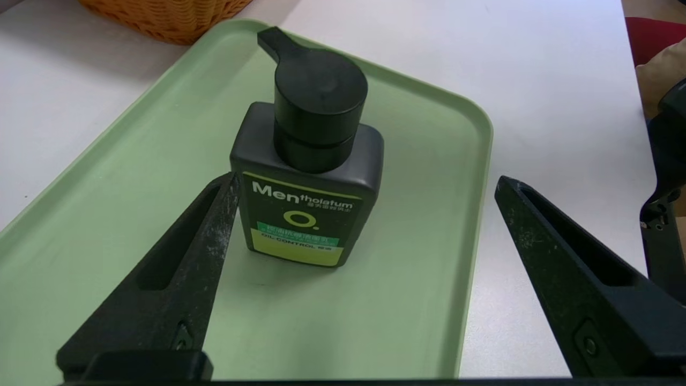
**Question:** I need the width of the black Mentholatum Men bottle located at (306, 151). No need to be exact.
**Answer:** 6 cm wide.

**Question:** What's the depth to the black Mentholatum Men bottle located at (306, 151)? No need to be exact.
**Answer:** Estimated at 13 cm.

